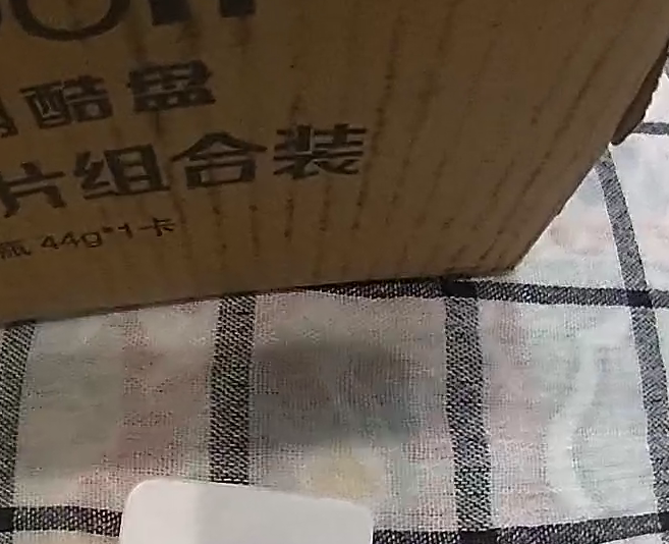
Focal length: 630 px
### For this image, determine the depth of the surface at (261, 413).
0.130 m, roughly.

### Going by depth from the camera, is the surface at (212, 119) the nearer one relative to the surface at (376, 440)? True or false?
true

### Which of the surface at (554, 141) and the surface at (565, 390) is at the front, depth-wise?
Closer: the surface at (554, 141)

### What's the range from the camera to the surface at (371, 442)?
That's 0.129 m.

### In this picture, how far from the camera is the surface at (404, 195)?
Depth: 0.107 m.

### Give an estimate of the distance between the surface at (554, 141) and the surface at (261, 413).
Estimated: 0.080 m.

